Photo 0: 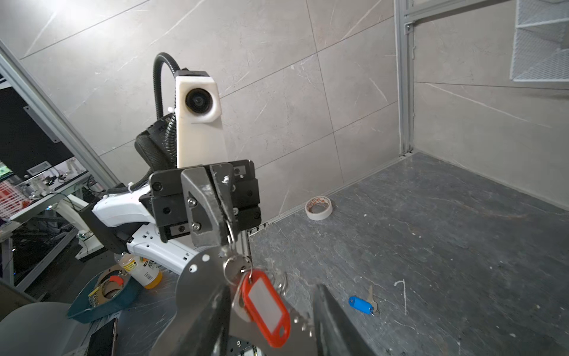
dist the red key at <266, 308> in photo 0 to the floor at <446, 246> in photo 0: 0.54 meters
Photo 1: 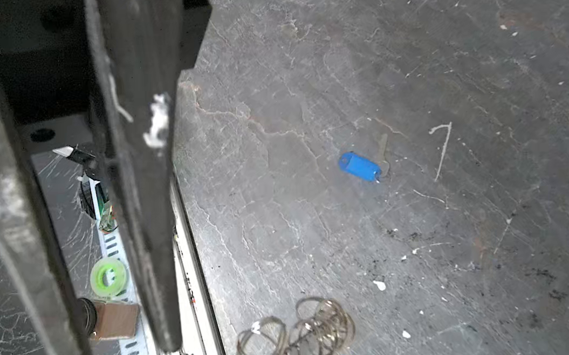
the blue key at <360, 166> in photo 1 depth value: 0.48 meters
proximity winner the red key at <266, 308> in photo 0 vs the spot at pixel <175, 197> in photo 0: The red key at <266, 308> in photo 0
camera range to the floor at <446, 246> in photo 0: 0.46 meters
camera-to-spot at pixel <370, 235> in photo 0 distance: 0.55 meters
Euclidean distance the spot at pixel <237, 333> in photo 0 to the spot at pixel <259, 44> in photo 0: 0.65 meters
